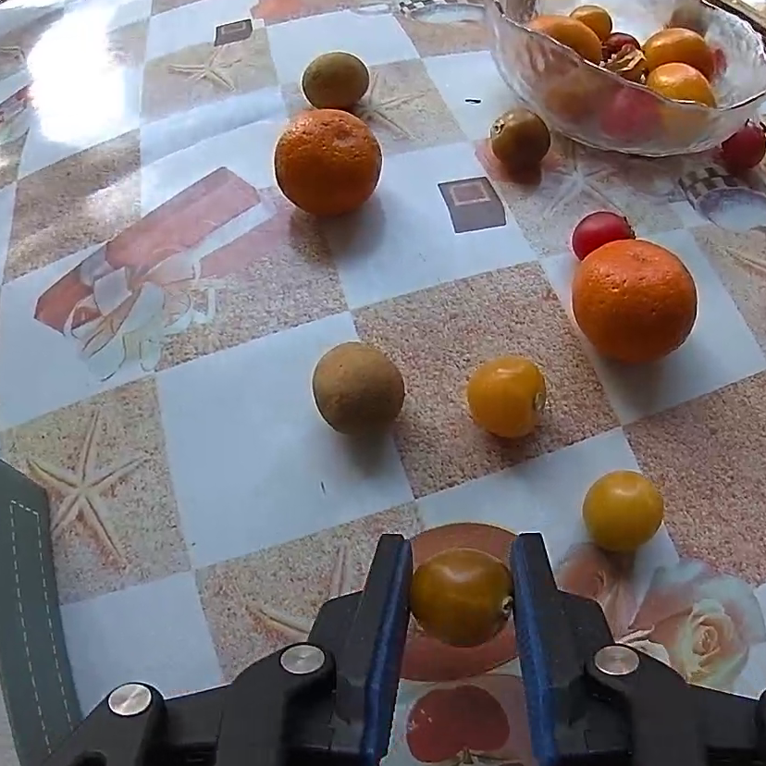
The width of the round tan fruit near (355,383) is 2.4 cm.
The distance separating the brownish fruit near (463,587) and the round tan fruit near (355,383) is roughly 6.1 cm.
